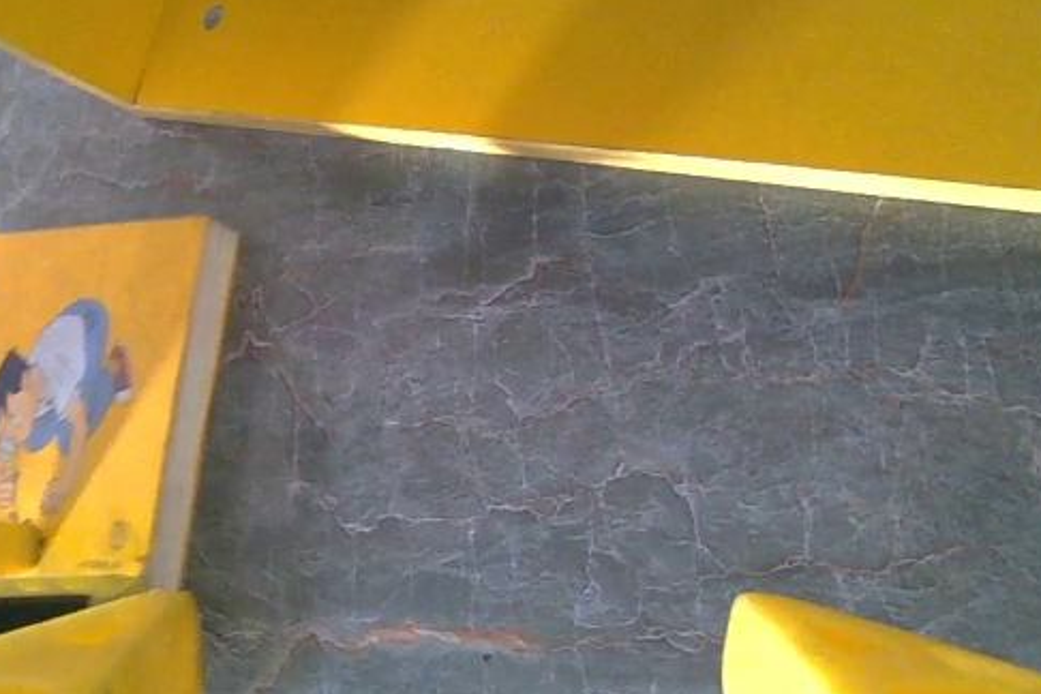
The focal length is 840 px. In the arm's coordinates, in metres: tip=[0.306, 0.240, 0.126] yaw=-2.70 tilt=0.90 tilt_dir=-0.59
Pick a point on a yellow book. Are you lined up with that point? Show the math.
Yellow book: at (91, 348)
Spot straight below the gripper: (735, 596)
Offset right in the image ≈ -0.208 m
Offset up in the image ≈ 0.079 m
Image right, in the arm's axes = (cos(yaw), sin(yaw)) = (cos(-2.70), sin(-2.70)) = (-0.904, -0.427)
Image up, in the arm's axes = (-sin(yaw), cos(yaw)) = (0.427, -0.904)
Move = offset right × image right + offset up × image up = -0.208 × (-0.904, -0.427) + 0.079 × (0.427, -0.904) = (0.222, 0.017) m
New position = tip + move = (0.306, 0.240) + (0.222, 0.017) = (0.528, 0.257) m
Length of the move = √(0.222² + 0.017²) = 0.223 m
Lined up (within 0.02 m)? 0.223 ≥ 0.02, so no
